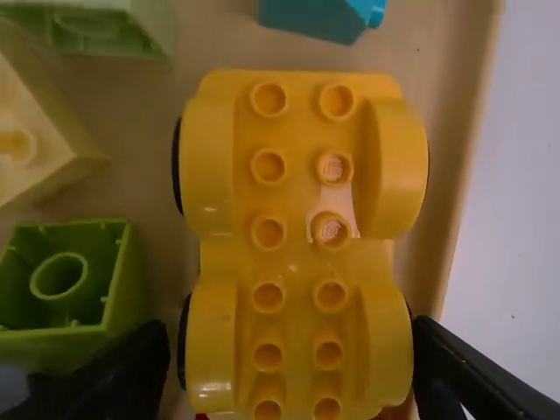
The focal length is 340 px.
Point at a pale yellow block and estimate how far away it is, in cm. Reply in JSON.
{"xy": [38, 148], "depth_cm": 8.1}
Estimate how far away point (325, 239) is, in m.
0.085
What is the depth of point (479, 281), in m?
0.119
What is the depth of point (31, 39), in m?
0.092
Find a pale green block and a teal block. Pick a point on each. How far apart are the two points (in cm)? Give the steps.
Pale green block: pixel (96, 26), depth ≈ 8.1 cm
Teal block: pixel (305, 17), depth ≈ 9.5 cm
Offset across the image ≈ 5.2 cm
Depth offset = 9.5 − 8.1 = 1.4 cm
Total distance = √(offset across the image² + depth offset²) = √(5.2² + 1.4²) = 5.4 cm
